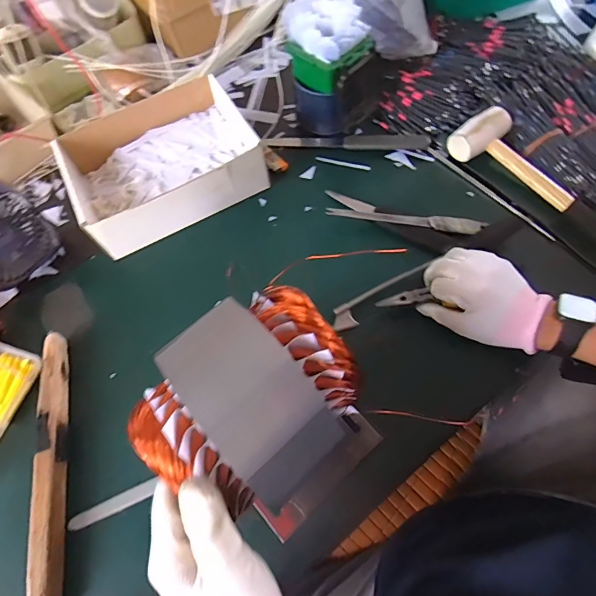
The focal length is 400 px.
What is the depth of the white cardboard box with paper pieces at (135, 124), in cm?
56.4
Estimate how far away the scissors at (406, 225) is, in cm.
53.2
